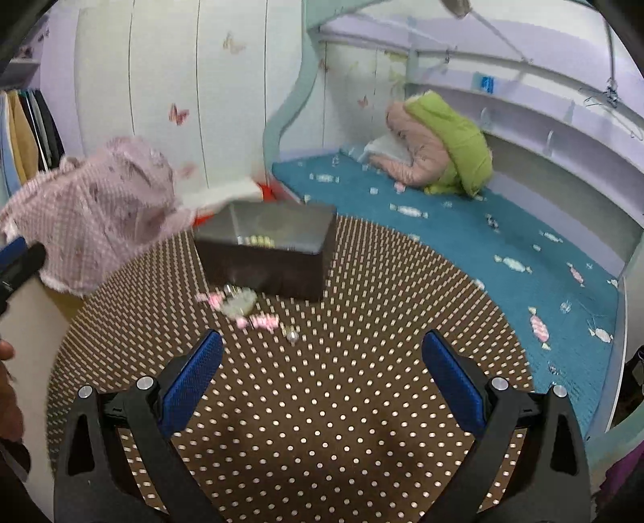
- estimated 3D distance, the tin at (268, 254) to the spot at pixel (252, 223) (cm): 5.2
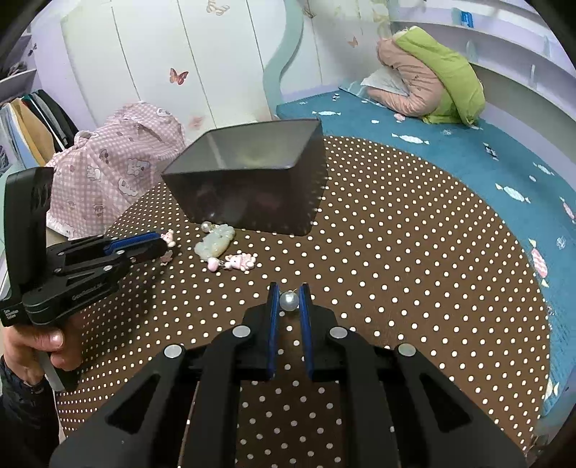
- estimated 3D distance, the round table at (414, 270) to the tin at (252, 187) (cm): 13.7
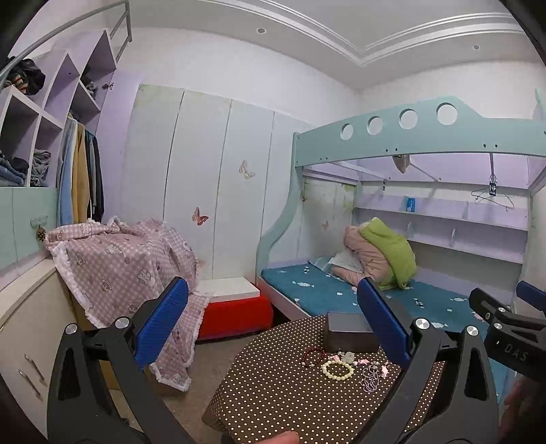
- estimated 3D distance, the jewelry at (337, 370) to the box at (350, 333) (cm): 9.2
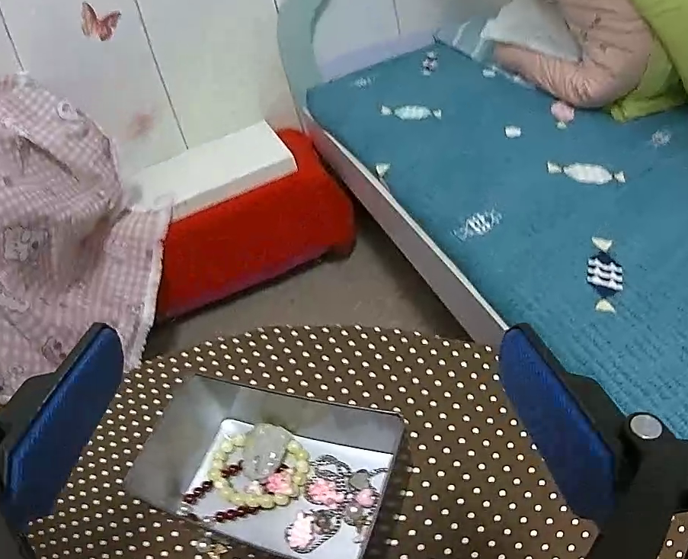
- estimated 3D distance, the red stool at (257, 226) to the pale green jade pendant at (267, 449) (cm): 101.3
